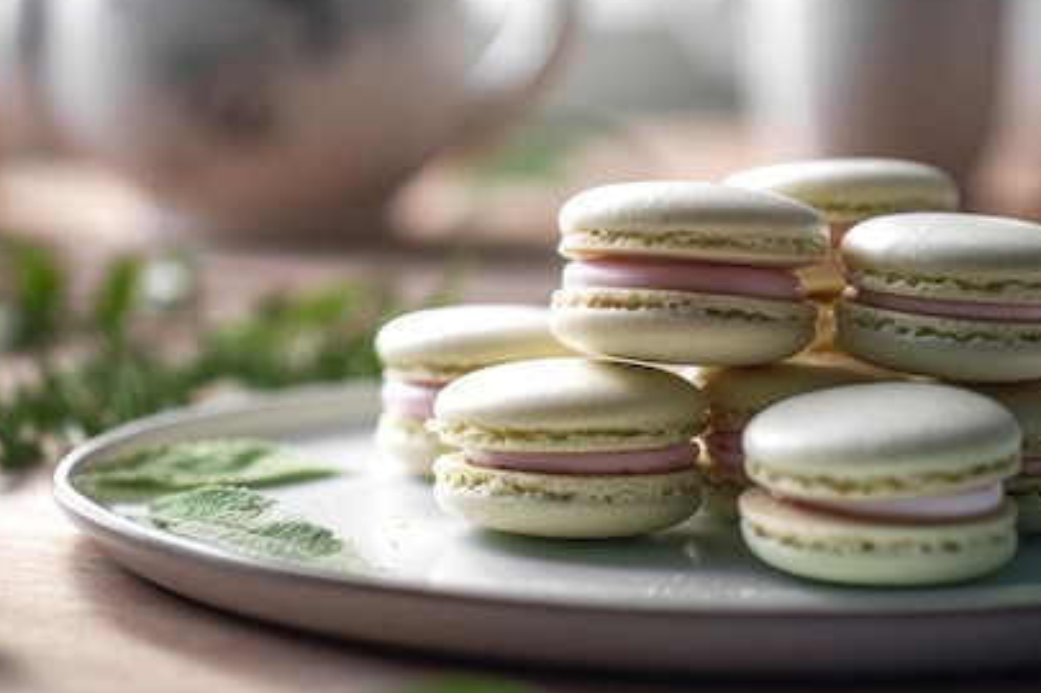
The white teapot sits 105.7 cm from the camera.
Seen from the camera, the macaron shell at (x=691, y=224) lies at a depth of 68.5 cm.
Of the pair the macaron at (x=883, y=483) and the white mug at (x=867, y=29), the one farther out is the white mug.
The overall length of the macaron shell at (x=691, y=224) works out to 5.3 cm.
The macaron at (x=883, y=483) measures 5.2 cm across.
